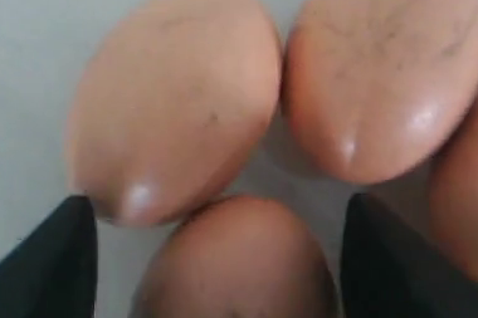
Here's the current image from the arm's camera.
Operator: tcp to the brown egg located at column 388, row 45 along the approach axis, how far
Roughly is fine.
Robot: 0.02 meters
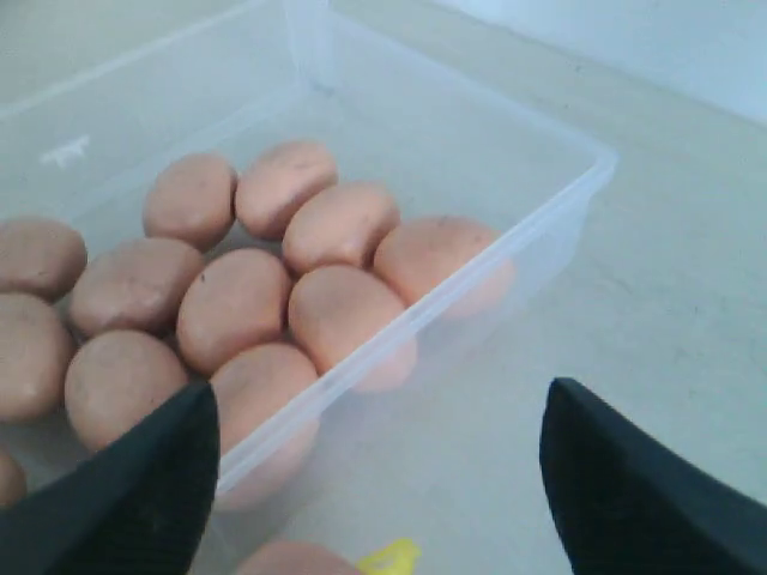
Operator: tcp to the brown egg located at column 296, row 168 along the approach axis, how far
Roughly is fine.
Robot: 0.18 meters
